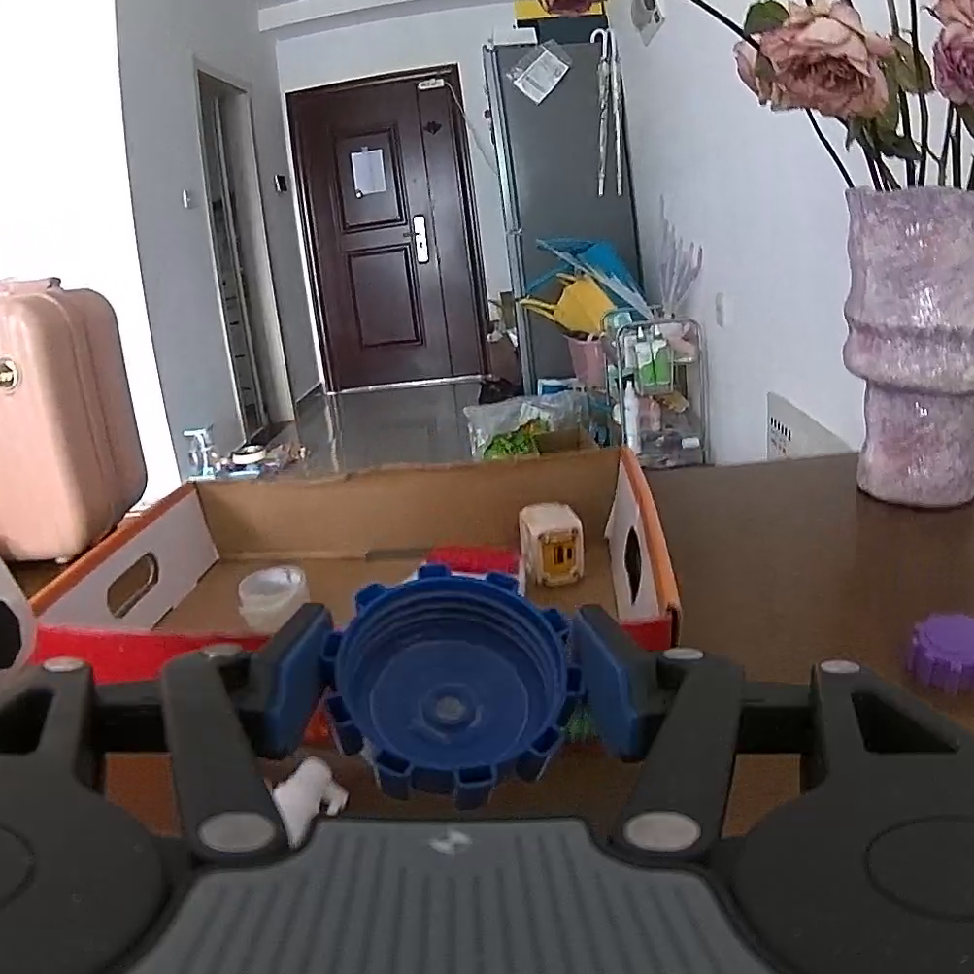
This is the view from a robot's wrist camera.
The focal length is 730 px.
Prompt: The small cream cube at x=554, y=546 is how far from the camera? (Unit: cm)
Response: About 44.2 centimeters from the camera.

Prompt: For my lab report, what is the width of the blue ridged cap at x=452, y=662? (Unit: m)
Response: Roughly 0.042 meters.

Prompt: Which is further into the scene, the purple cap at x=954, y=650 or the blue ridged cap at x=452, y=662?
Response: The purple cap sits farther back.

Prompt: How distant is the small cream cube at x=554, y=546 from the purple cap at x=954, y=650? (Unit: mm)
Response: 246 millimeters

